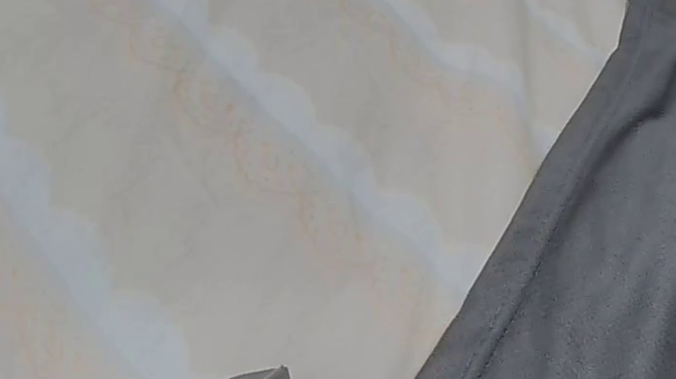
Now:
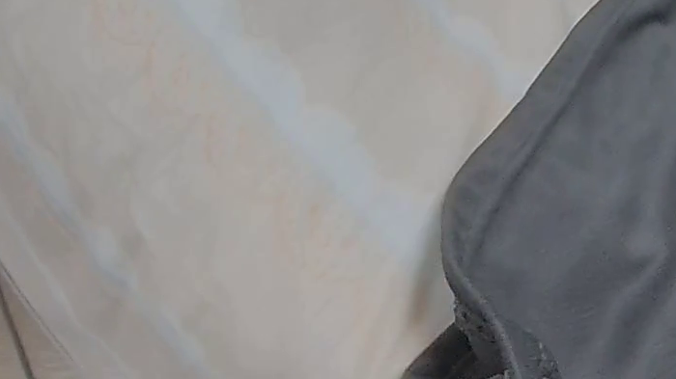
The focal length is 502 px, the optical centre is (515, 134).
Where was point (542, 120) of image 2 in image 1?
[488, 329]
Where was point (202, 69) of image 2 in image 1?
[75, 340]
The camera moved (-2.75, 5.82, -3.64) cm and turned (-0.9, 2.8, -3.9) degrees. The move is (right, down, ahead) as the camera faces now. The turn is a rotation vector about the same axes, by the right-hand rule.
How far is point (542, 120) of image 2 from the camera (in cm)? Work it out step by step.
Match in image 1: (488, 329)
Lens distortion: too large to triangulate
Estimated depth ≈ 17.6 cm
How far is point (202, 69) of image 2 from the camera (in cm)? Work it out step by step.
Match in image 1: (75, 340)
Lens distortion: too large to triangulate
Estimated depth ≈ 12.3 cm
